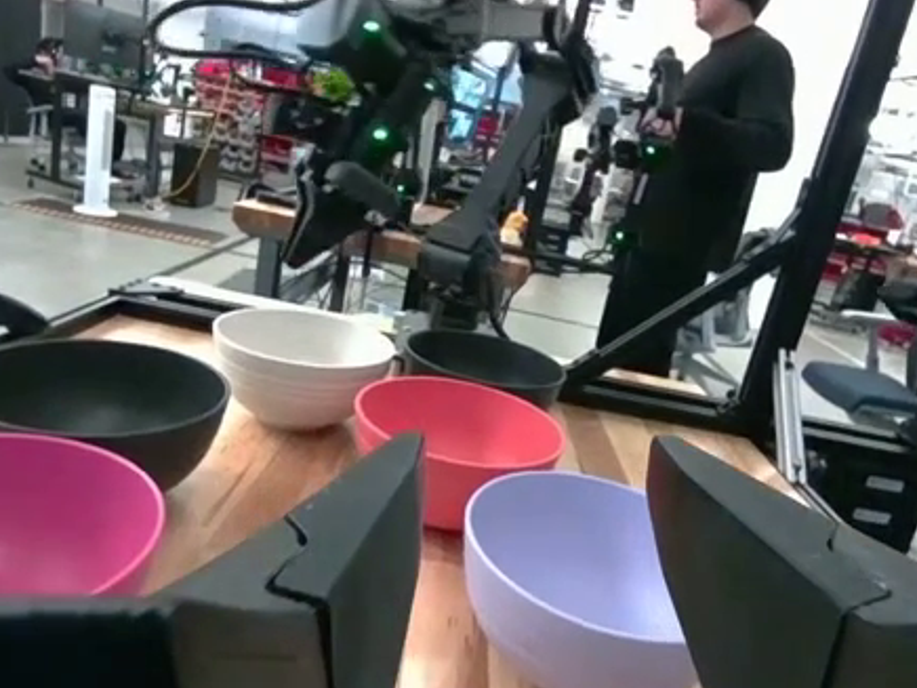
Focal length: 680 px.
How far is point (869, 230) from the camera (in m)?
4.314
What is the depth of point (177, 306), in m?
0.782
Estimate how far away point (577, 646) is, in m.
0.292
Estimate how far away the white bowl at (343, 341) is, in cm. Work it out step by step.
Real size ≈ 15.6 cm
Opposite edges: (217, 345), (392, 345)
Size in pixels = 392 - 217 = 175 px
Depth = focal length × real size / size in pixels = 680 × 15.6 / 175 = 60.6 cm
